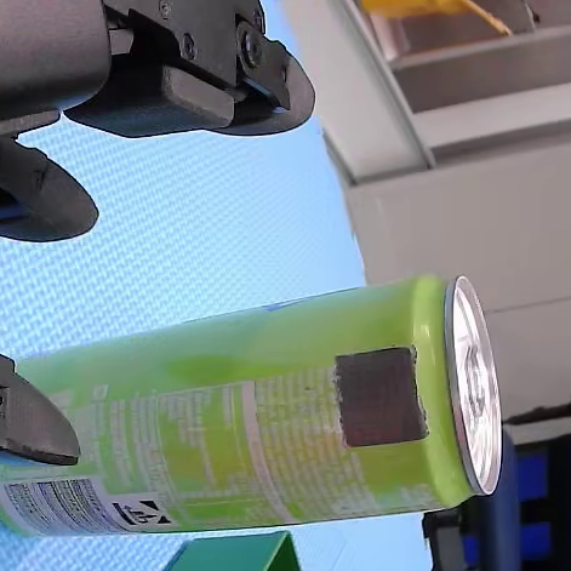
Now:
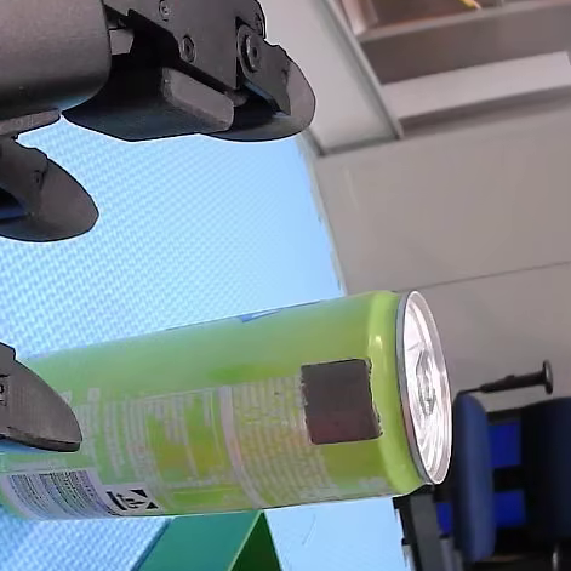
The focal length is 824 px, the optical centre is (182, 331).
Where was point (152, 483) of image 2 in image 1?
[163, 493]
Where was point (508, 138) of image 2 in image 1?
[539, 167]
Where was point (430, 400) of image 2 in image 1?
[480, 401]
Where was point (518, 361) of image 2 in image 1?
[547, 393]
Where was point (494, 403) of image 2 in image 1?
[522, 435]
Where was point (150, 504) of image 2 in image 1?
[162, 519]
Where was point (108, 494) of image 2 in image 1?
[114, 505]
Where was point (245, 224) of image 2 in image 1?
[274, 235]
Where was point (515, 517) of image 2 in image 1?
[541, 549]
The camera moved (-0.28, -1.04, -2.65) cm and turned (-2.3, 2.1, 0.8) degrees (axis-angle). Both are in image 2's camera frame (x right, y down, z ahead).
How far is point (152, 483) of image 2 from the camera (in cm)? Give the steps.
In image 1: (163, 493)
Lens distortion: small
Without the rotation = (163, 493) rotated by (2.3, -2.1, -0.8) degrees = (135, 460)
Shift in y = 460 − 483 = -23 px
Pixels from centre = 460 − 331 = 129 px
Depth = (focal length × move down − pixels from centre × move ahead) / shift = (824 × (-1.04) − 129 × (-2.65)) / (-23) = (-856.96 − (-341.85)) / (-23) = -515.11 / (-23) = 22.4 cm
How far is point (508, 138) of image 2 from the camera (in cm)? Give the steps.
In image 1: (539, 167)
Lens distortion: too large to triangulate
Depth by eye ≈ 222.2 cm
